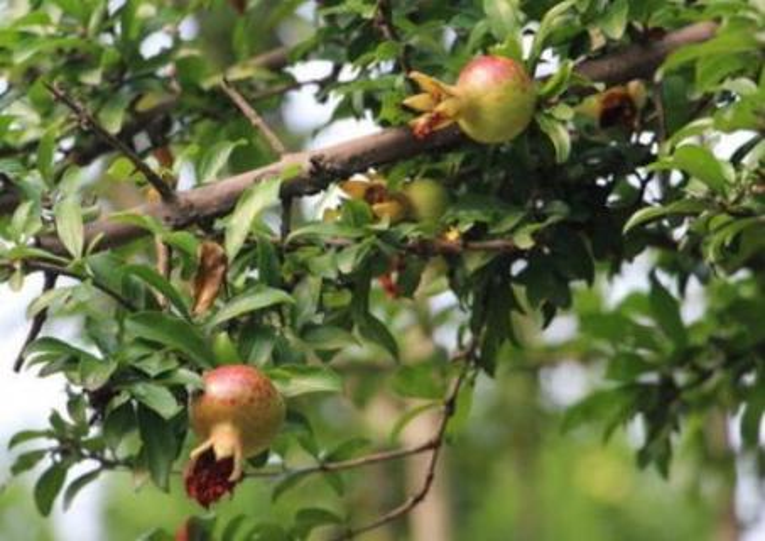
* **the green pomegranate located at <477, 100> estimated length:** 0.07 meters
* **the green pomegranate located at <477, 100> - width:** 0.04 meters
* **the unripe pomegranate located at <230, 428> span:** 0.07 meters
